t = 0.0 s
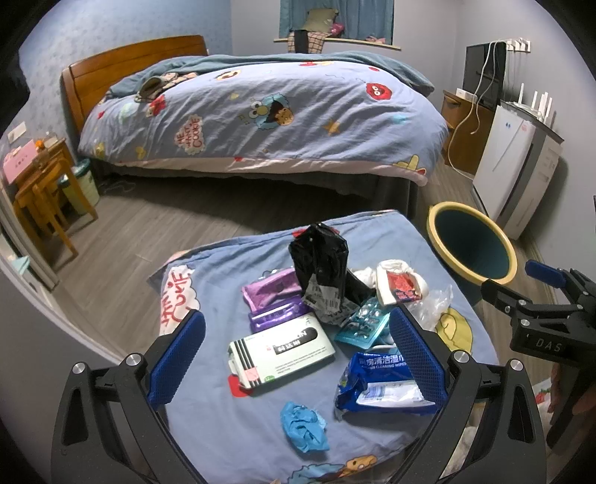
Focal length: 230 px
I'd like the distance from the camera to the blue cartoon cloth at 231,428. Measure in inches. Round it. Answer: The blue cartoon cloth at 231,428 sits about 8 inches away.
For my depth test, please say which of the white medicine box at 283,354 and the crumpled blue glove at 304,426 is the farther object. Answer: I think the white medicine box.
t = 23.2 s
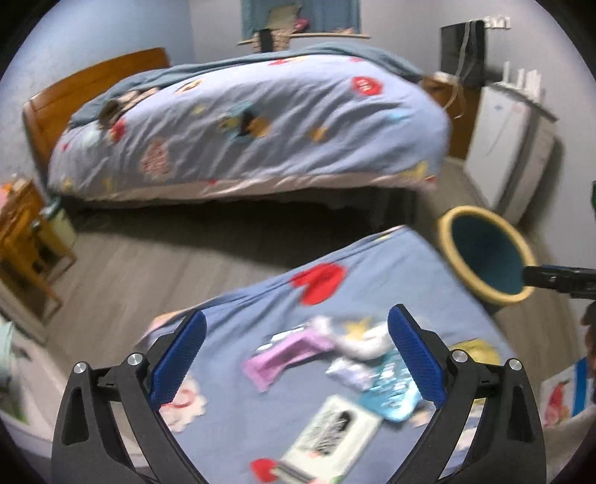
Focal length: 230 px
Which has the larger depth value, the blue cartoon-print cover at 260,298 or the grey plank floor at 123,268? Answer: The grey plank floor.
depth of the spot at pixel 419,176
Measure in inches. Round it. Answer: Maybe 15 inches.
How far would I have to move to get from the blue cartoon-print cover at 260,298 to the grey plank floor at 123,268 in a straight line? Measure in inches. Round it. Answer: 29 inches or so.
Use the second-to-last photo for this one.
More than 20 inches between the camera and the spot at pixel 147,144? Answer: Yes.
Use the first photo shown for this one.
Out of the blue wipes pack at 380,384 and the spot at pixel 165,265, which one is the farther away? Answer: The spot at pixel 165,265 is further away.
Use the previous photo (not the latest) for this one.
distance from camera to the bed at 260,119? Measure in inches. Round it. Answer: 24 inches or so.
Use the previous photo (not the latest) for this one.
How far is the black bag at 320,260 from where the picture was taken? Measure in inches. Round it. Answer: Close to 11 inches.
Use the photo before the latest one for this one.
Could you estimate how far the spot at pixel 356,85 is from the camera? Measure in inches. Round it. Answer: The camera is 20 inches from the spot at pixel 356,85.
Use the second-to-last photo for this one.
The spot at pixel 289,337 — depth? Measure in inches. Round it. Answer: Looks like 12 inches.
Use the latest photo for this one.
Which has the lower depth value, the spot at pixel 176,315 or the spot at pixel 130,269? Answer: The spot at pixel 176,315 sits closer.
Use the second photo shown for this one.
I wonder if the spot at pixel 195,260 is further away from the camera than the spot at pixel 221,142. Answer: Yes.
